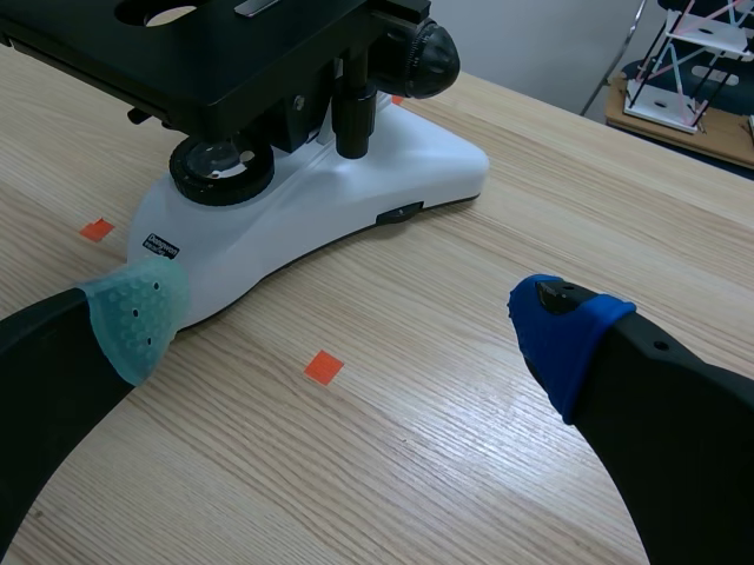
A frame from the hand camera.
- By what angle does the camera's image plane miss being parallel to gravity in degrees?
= 55
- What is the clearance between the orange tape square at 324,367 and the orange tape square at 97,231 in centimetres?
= 20
